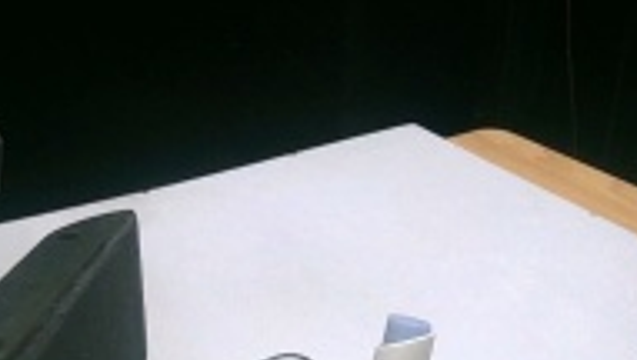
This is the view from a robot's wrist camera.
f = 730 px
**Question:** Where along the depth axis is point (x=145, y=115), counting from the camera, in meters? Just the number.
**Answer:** 0.951

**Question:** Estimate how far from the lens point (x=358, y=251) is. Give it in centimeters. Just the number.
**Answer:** 45.5

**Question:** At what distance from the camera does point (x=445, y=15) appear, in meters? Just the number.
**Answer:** 1.274

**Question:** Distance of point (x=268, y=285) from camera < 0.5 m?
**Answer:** yes

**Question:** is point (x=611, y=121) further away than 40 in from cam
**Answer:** yes

